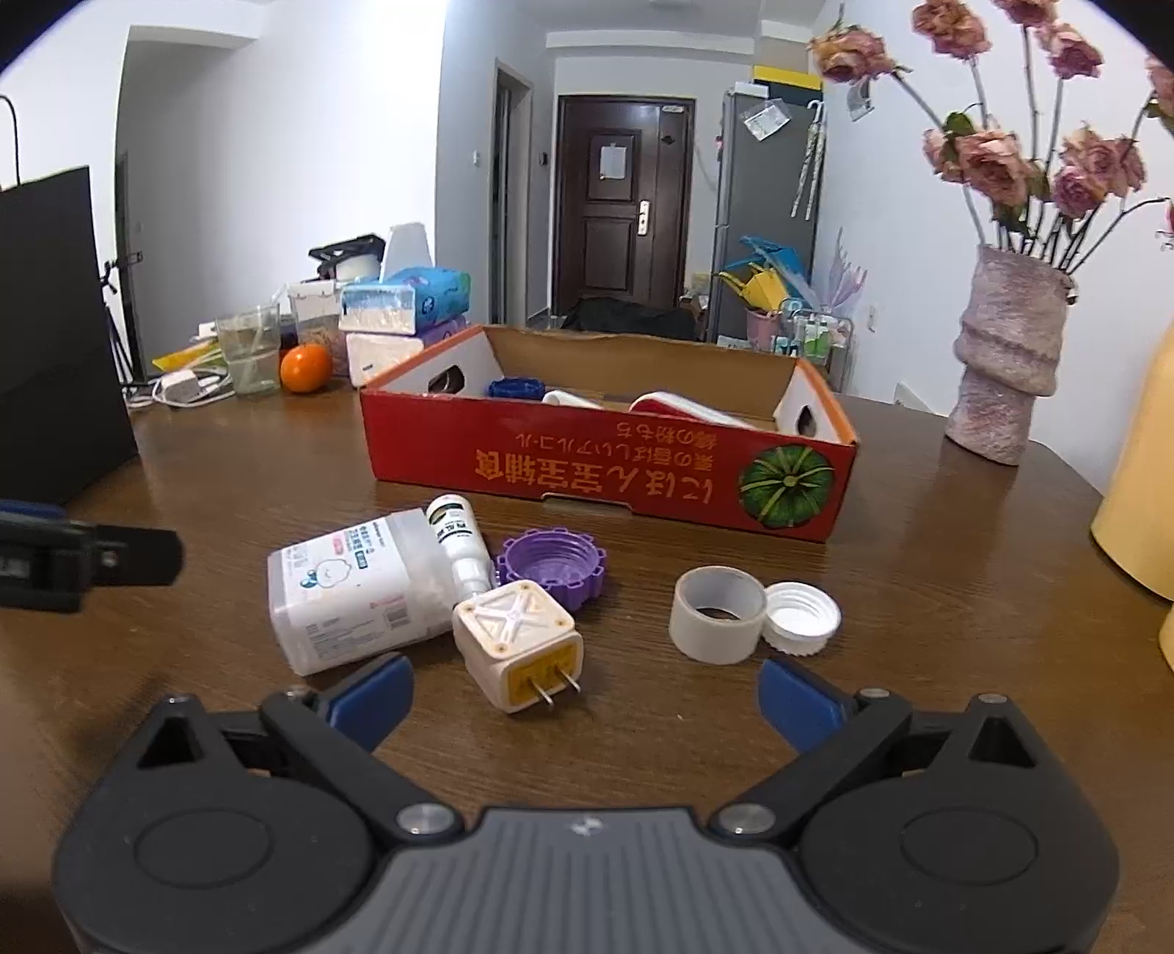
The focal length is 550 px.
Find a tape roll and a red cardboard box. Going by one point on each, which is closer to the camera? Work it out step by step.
Tape roll: at (706, 591), depth ≈ 26.5 cm
Red cardboard box: at (780, 475), depth ≈ 31.6 cm
Comparison: 26.5 < 31.6
Closer to the camera: tape roll
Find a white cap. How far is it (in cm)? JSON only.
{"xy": [800, 614], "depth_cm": 25.2}
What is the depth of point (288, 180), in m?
2.36
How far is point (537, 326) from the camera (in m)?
4.29
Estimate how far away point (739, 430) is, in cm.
30.6
